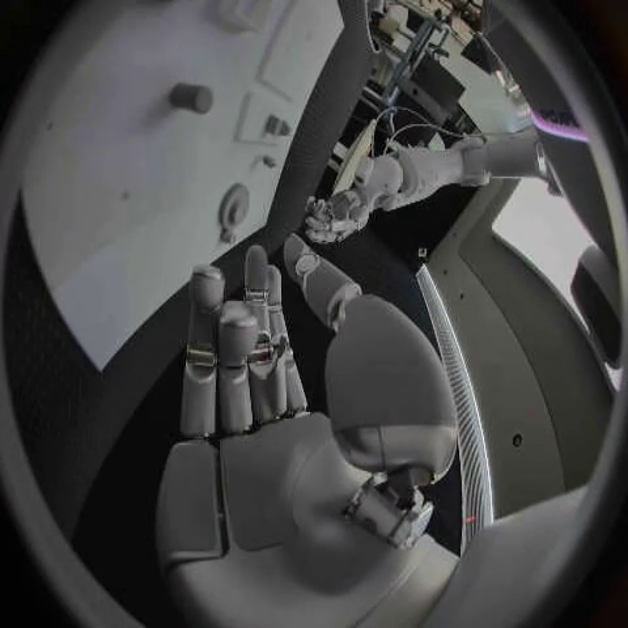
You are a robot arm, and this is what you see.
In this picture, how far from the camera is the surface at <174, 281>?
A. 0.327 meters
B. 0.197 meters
B. 0.197 meters

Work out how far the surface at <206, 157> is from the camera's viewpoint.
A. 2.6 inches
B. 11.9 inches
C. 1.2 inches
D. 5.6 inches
D. 5.6 inches

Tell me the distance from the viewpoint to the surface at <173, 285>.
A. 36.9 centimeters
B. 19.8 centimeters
B. 19.8 centimeters

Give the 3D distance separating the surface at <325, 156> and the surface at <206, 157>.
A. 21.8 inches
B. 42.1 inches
A. 21.8 inches

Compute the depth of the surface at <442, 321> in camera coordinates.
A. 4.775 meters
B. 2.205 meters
B. 2.205 meters

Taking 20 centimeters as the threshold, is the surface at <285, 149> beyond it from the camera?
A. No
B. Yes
B. Yes

